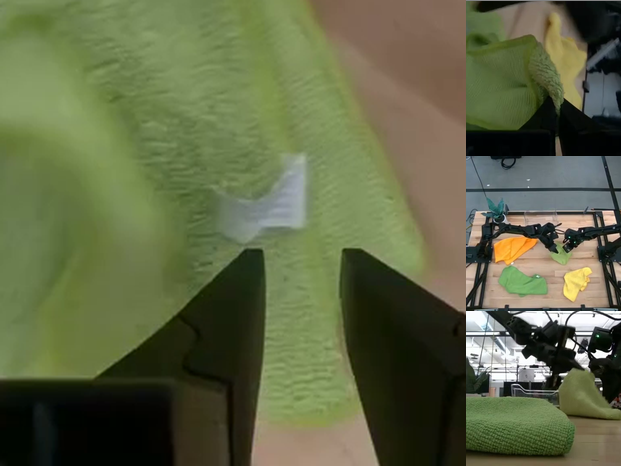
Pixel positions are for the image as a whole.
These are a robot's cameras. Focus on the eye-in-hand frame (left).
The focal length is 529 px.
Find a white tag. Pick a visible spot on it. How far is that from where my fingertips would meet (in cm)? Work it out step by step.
Where the fingertips would meet: pixel (312, 267), depth ≈ 10.9 cm
White tag: pixel (268, 202), depth ≈ 15.2 cm
Ahead = object depth − fingertip depth = 15.2 − 10.9 = 4.3 cm
Right of the fingertips ≈ -0.8 cm
Down from the fingertips ≈ -1.2 cm
Straight-line distance = √(ahead² + right² + down²) = √(4.3² + (-0.8)² + (-1.2)²) = 4.5 cm
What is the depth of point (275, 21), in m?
0.145
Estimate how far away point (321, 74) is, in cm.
14.4
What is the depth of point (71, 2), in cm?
15.6
